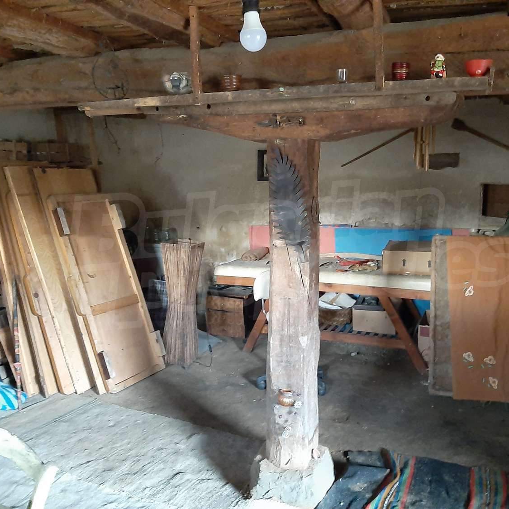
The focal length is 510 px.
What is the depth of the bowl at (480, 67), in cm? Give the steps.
Edge pixels: (465, 66), (491, 66)
True span ~ 10.1 cm
Span in the image = 491 - 465 = 26 px
Depth = focal length * true span / span in the image = 510 * 10.1 / 26 = 198.1 cm
